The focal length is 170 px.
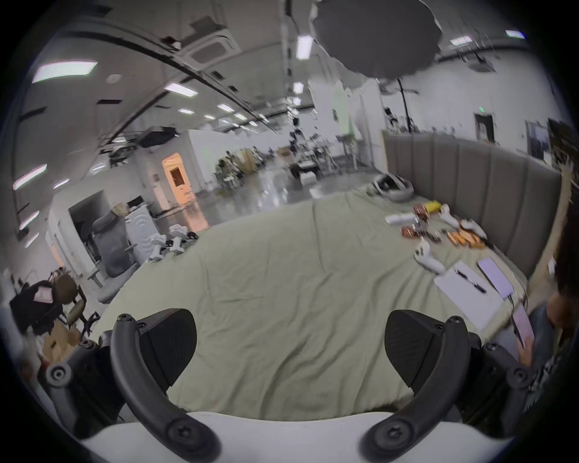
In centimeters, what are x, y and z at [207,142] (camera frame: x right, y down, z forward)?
(-360.4, -392.5, 628.3)

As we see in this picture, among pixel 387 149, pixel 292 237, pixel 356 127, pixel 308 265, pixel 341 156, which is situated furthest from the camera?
pixel 341 156

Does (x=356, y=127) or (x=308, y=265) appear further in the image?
(x=356, y=127)

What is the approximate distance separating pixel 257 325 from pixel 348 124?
4.093 m

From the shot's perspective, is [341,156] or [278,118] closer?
[341,156]

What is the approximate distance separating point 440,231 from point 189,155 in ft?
25.753

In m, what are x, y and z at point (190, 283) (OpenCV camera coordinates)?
(-0.430, 0.226, 0.646)

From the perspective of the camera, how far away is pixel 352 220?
760mm

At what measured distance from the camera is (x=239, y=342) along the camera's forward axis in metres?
0.371

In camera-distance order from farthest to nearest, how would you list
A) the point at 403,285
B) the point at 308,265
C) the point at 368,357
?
the point at 308,265
the point at 403,285
the point at 368,357

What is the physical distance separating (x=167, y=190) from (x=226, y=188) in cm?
321.0

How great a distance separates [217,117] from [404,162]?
26.416 ft

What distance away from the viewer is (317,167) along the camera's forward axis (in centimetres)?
395.6

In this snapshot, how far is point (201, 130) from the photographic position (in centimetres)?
604.2

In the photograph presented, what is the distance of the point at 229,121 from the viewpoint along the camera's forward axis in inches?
248.86

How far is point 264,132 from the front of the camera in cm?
661.9

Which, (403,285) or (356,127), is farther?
(356,127)

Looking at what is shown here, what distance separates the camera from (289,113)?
20.699 feet

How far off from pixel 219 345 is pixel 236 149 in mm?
7760

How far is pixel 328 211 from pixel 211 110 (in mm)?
7973

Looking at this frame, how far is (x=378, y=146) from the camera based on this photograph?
8.536 feet

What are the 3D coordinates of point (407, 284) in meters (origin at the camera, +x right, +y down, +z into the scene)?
(0.325, 0.143, 0.384)

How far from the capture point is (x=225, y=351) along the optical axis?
35.0cm
